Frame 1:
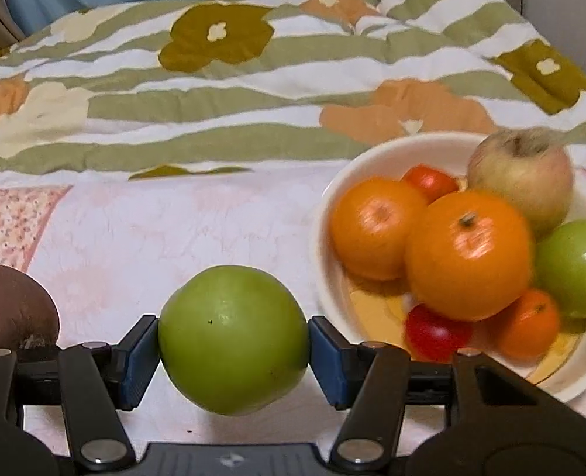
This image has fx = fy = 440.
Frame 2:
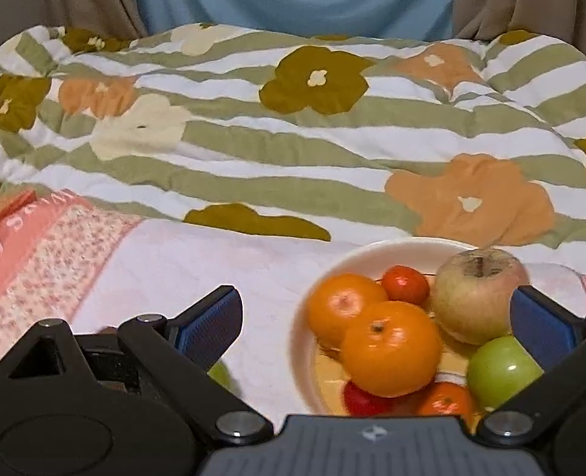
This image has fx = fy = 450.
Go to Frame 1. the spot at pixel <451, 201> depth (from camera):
19.0 centimeters
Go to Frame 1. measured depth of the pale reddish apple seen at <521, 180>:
21.7 centimeters
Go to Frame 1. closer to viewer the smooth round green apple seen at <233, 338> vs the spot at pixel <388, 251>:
the smooth round green apple seen at <233, 338>
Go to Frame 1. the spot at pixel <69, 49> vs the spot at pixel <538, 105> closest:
the spot at pixel <538, 105>
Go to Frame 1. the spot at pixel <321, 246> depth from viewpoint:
23.5 centimeters
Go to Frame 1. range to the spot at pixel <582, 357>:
19.0 centimeters
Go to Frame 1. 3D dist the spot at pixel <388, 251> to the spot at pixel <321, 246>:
3.7 centimeters
